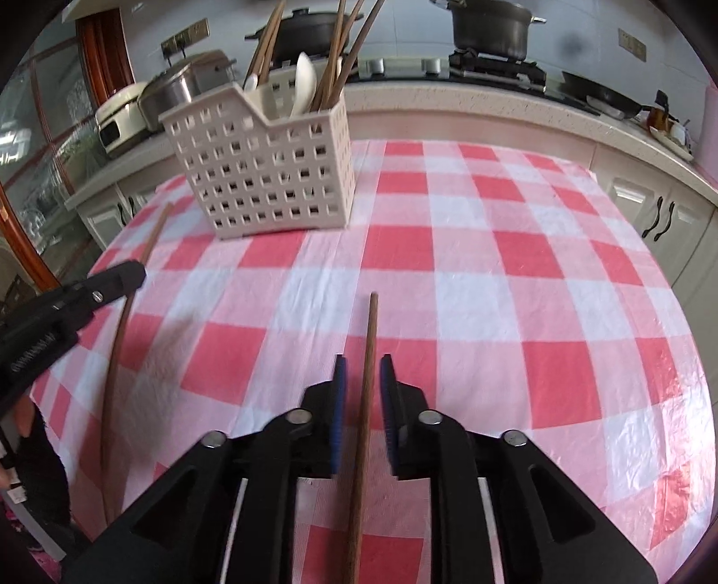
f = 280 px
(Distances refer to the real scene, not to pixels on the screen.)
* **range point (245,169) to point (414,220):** 15.6 cm
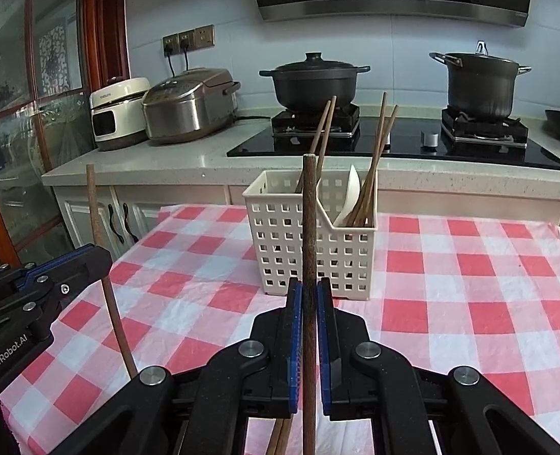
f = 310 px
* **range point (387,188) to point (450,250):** 16.7 cm
